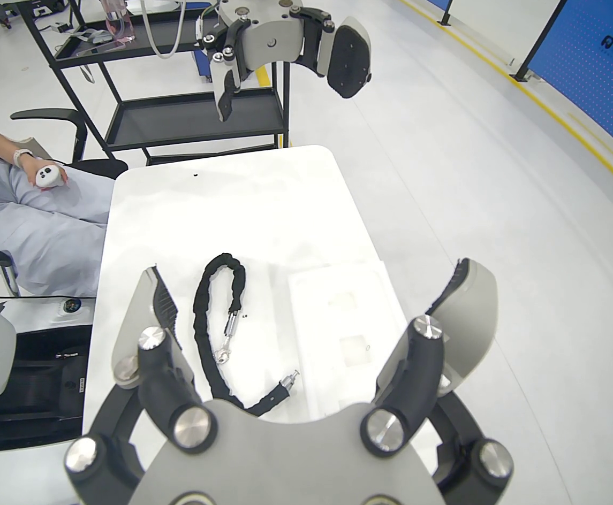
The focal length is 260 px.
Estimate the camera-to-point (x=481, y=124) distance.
190 cm from the camera.
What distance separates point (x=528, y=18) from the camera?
That's 208 cm.
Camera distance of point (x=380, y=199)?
About 145 cm.
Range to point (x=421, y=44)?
That's 257 cm.
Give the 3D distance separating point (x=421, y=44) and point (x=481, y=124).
Roughly 138 cm in a straight line.
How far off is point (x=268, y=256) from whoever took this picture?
Approximately 56 cm.
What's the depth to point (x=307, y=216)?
Depth: 62 cm.
